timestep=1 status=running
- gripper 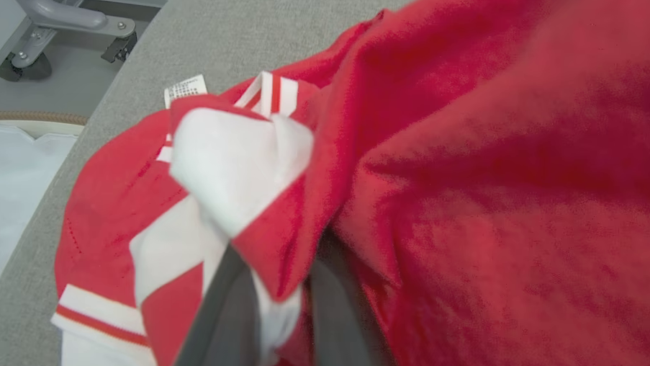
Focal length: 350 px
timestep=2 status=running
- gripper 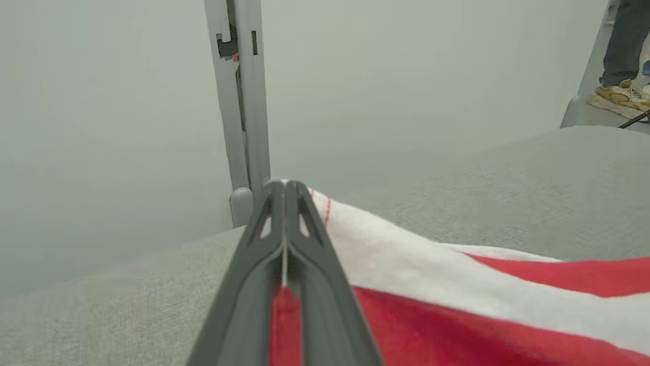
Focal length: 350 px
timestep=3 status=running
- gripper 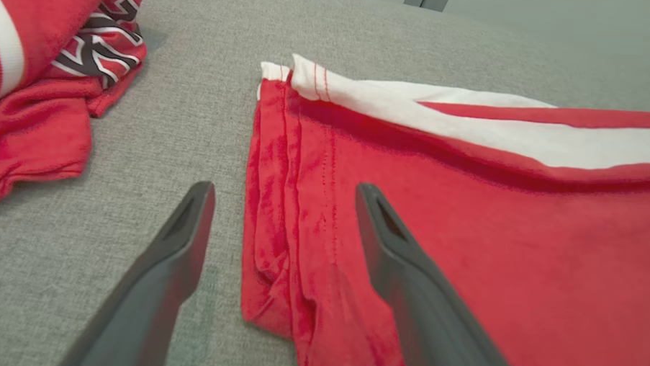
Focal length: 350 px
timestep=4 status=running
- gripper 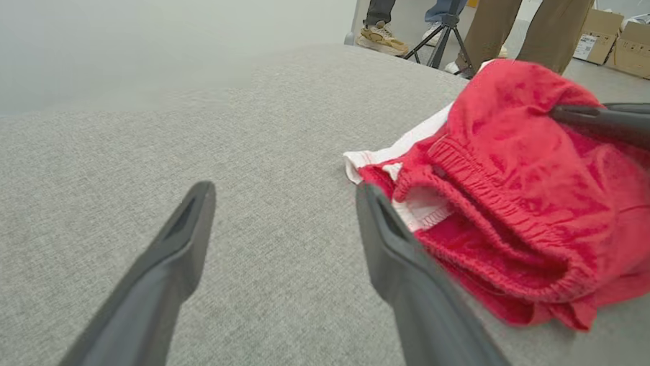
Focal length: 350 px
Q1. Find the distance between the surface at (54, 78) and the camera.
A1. 497 millimeters

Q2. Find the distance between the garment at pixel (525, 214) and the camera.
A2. 200 millimeters

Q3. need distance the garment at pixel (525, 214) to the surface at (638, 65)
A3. 3184 millimeters

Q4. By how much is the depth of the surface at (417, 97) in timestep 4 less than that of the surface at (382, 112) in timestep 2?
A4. 307 millimeters

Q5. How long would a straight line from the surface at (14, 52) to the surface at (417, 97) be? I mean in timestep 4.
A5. 560 millimeters

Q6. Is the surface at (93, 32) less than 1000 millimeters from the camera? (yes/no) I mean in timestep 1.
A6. Yes

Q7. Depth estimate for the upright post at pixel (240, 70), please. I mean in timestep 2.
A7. 531 millimeters

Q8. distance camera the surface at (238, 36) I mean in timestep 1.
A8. 230 millimeters

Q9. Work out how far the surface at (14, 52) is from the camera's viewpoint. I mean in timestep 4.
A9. 438 millimeters

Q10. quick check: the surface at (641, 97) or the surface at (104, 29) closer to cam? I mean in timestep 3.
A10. The surface at (104, 29)

